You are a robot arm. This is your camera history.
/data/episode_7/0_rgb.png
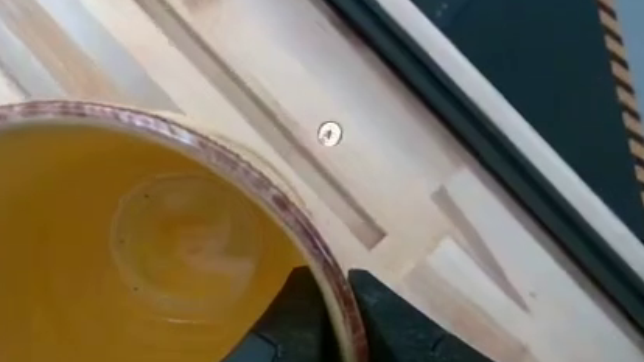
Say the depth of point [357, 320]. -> 7.9cm.
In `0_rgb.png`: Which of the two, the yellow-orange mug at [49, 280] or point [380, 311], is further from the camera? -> The yellow-orange mug at [49, 280].
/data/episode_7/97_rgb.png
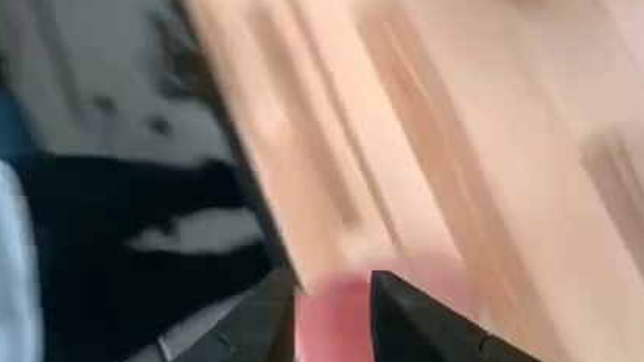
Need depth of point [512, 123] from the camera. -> 30.6cm.
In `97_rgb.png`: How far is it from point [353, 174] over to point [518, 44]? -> 13.7cm.
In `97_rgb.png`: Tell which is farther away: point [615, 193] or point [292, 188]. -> Point [292, 188].
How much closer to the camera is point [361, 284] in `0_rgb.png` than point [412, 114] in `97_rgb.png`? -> 25.1cm.
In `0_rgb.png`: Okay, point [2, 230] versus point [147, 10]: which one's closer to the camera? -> Point [2, 230].
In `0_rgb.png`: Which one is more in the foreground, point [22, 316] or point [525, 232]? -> Point [22, 316].
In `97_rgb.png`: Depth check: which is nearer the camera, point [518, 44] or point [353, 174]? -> Point [518, 44].
